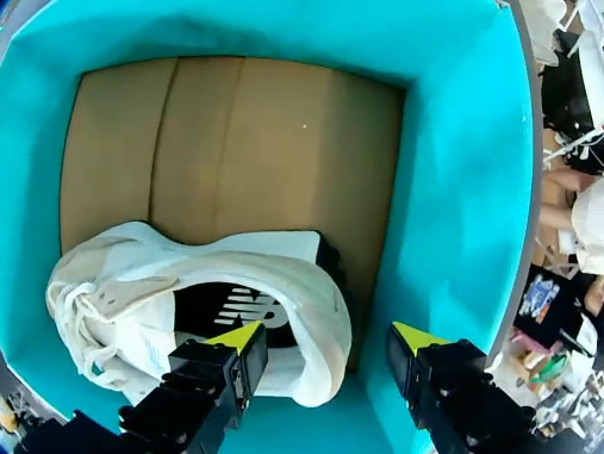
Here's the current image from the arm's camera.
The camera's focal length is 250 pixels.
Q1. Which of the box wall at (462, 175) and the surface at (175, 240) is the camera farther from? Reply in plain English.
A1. Out of the box wall at (462, 175) and the surface at (175, 240), the one further from the camera is the surface at (175, 240).

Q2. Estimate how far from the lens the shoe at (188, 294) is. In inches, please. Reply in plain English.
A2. From the lens, the shoe at (188, 294) is about 6.4 in away.

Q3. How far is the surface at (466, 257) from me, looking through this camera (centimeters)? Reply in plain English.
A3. The surface at (466, 257) lies at roughly 10.3 cm from the camera.

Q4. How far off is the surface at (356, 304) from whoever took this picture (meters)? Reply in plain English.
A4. Measured from the camera, the surface at (356, 304) is 0.216 m away.

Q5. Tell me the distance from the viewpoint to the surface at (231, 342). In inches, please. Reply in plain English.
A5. From the viewpoint of this photo, the surface at (231, 342) is 3.7 in away.

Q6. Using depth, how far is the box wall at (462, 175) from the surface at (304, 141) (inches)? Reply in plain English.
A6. The straight-line distance between the box wall at (462, 175) and the surface at (304, 141) is 4.9 in.

